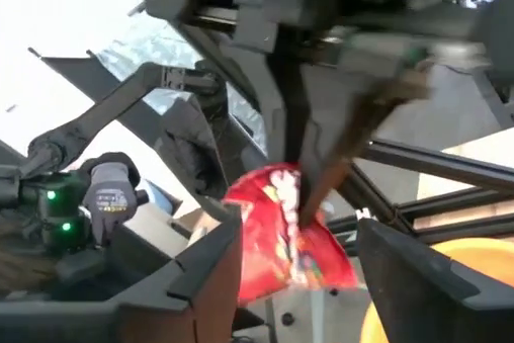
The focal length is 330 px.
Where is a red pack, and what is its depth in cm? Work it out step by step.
Location: (296, 257)
Edge pixels: (279, 165), (297, 284)
Size in the image = √((297 - 279)² + (284 - 165)²) = 120 px
Real size ≈ 5.0 cm
Distance from the camera = focal length × real size / size in the image = 330 × 5.0 / 120 = 13.8 cm
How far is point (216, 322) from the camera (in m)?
0.075
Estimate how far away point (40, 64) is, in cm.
176.3
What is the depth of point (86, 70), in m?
1.824
